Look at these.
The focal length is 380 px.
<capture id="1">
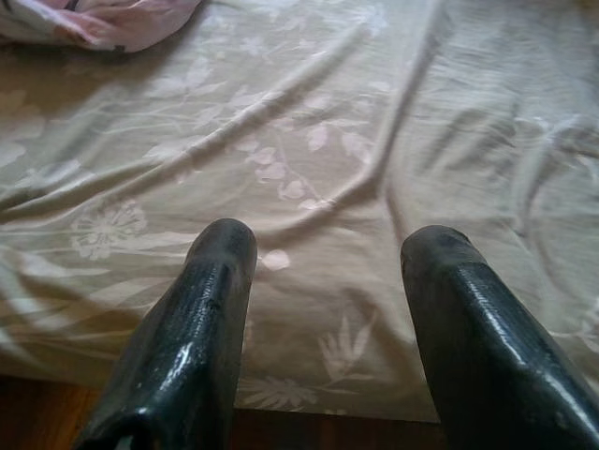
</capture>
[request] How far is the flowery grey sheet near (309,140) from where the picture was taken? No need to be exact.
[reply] 0.39 m.
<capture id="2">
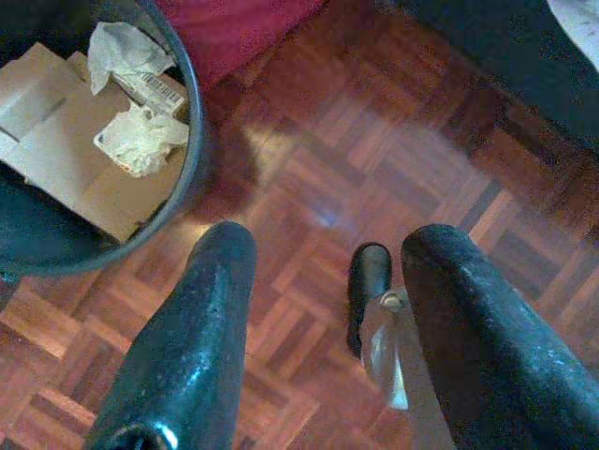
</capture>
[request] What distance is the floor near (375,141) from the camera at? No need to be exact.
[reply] 0.64 m.
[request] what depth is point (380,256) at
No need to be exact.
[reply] 0.62 m.
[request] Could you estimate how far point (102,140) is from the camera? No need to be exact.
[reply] 0.45 m.
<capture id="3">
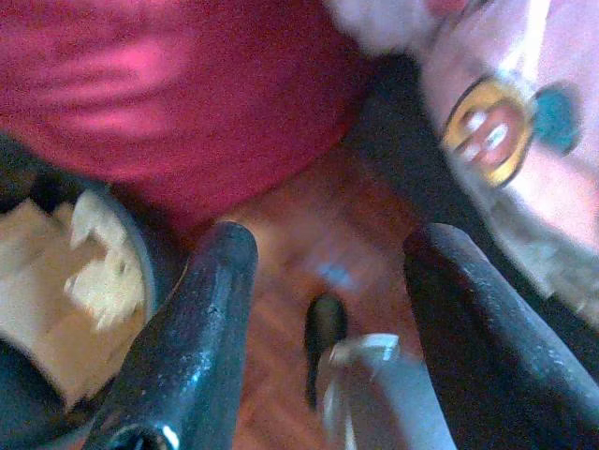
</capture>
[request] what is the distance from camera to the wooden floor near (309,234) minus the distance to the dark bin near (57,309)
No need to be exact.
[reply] 0.15 m.
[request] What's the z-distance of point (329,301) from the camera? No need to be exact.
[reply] 0.64 m.
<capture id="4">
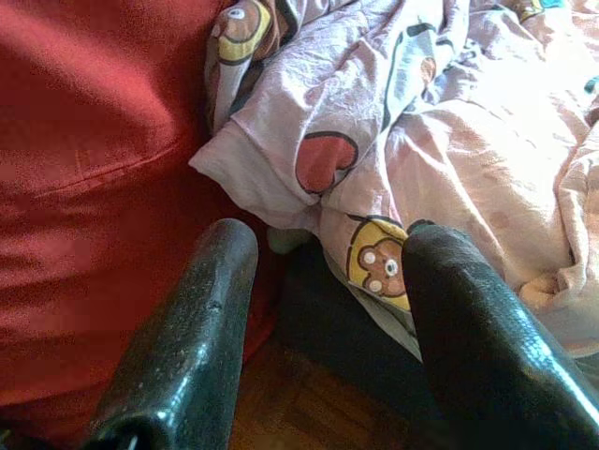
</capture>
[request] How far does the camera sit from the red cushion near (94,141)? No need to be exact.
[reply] 0.23 m.
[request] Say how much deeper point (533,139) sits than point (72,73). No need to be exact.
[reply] 0.17 m.
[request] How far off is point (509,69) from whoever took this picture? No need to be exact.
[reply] 0.44 m.
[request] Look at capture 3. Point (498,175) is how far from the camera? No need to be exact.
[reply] 0.28 m.
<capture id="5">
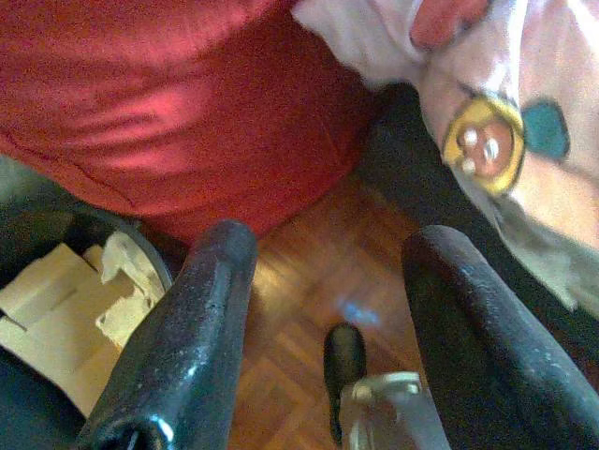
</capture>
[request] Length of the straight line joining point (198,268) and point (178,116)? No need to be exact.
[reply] 0.26 m.
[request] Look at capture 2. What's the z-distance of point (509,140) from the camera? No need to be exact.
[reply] 0.65 m.
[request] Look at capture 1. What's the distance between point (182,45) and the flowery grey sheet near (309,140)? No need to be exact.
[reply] 0.19 m.
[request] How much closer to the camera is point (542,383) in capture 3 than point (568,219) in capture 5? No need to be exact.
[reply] 0.24 m.
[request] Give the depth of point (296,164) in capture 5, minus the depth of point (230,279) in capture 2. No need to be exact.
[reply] 0.44 m.
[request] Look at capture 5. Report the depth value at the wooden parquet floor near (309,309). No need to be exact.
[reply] 0.66 m.
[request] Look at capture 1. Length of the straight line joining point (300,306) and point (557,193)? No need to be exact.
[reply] 0.29 m.
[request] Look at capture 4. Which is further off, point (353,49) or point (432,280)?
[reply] Point (353,49).
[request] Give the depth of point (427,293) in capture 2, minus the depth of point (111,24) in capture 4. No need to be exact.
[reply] -0.11 m.
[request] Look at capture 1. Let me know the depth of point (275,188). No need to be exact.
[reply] 0.36 m.
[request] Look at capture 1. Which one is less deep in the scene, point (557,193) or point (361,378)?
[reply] Point (361,378).
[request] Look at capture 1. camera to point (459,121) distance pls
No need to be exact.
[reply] 0.42 m.
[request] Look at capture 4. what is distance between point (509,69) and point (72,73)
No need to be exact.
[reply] 0.45 m.
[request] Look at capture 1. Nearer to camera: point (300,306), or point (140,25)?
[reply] Point (300,306).
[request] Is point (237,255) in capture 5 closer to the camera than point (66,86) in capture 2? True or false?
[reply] True.
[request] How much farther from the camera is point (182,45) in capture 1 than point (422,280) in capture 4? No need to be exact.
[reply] 0.34 m.
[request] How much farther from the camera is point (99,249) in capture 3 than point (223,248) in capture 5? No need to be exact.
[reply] 0.43 m.
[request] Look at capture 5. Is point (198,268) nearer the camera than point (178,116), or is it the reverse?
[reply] Point (198,268).
